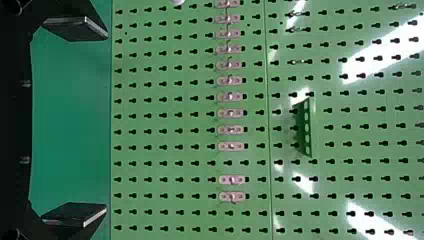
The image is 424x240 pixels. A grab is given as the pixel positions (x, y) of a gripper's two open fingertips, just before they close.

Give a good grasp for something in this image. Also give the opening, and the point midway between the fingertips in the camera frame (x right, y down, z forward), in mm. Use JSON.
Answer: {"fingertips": [[297, 120], [321, 118]], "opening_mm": 65, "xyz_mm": [265, -6, 594]}

